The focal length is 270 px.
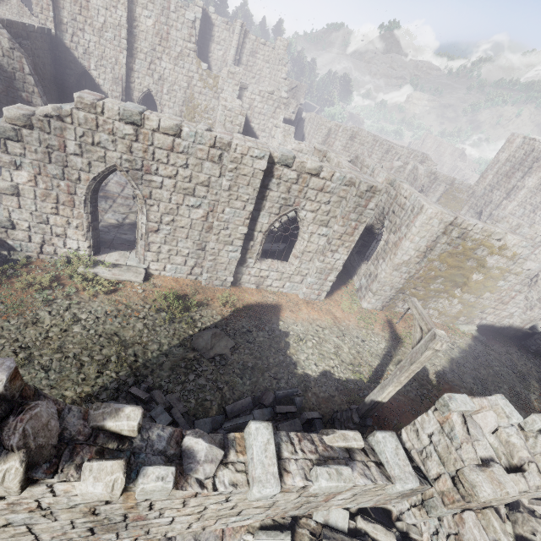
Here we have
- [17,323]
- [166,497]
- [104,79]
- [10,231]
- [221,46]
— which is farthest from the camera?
[221,46]

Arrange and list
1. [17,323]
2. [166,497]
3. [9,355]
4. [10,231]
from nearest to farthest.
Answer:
[166,497] < [9,355] < [17,323] < [10,231]

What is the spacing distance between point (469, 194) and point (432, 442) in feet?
121

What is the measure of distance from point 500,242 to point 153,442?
16458 millimetres

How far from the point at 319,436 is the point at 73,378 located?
708 centimetres

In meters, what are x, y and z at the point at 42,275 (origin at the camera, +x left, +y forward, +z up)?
(8.60, 10.21, -0.18)

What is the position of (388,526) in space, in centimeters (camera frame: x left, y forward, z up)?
(-228, 522, -494)

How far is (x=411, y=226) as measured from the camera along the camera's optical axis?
1262 cm

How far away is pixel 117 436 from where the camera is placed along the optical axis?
311cm

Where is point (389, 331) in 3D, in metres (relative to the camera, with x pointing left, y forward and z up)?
(-6.07, 13.82, -3.13)

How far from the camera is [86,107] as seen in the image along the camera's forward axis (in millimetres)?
8133

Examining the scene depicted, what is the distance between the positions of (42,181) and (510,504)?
15.8 metres

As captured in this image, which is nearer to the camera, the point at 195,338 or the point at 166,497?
the point at 166,497

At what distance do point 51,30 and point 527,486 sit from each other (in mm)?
34426

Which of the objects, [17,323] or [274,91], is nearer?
[17,323]

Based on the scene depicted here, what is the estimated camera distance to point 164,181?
32.1ft

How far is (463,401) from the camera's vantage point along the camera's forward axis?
484 centimetres

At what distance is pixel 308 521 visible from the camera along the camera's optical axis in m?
4.84

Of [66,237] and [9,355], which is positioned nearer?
[9,355]

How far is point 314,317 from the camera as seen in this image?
13062mm

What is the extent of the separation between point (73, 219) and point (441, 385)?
16.4 meters

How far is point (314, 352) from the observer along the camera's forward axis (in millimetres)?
11133

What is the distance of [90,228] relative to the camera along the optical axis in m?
10.5
